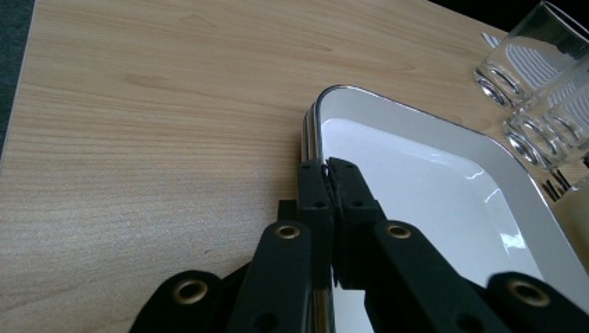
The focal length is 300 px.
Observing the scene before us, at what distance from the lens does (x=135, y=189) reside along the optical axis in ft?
0.375

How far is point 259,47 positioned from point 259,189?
108 mm

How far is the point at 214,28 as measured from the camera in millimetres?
190

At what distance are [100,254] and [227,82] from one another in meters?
0.106

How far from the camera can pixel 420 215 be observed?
177 mm

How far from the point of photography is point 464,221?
189mm

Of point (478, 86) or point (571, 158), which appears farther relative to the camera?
point (478, 86)

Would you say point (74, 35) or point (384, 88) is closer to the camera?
point (74, 35)

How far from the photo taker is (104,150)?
0.118m

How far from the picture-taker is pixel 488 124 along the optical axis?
285mm

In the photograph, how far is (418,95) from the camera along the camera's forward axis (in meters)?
0.258

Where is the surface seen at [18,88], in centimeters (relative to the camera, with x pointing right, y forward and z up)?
(-10.8, 11.7, 3.1)

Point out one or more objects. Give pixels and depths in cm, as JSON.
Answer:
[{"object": "tray", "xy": [445, 174], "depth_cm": 20.8}]

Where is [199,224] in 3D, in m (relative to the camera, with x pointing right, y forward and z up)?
(-0.037, 0.118, -0.022)

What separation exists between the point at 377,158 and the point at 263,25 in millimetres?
124

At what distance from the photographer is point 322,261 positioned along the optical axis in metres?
0.079

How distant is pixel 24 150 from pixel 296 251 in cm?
10.7

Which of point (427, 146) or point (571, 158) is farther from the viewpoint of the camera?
point (571, 158)
